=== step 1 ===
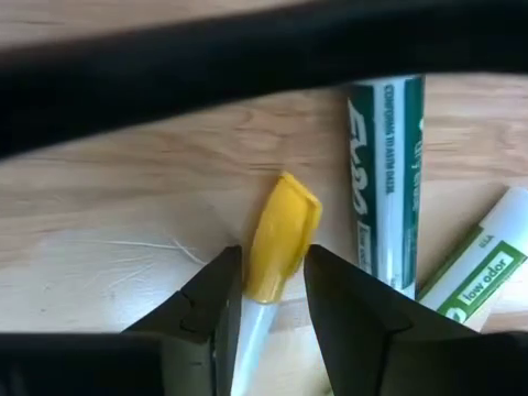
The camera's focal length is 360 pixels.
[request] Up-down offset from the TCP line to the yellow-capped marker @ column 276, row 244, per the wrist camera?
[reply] up 0.01 m
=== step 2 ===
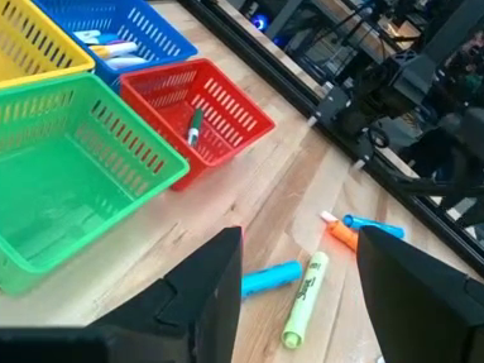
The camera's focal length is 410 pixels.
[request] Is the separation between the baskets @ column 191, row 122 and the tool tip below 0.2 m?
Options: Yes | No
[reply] No
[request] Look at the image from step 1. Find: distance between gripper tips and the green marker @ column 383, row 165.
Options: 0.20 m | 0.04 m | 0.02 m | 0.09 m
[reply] 0.04 m
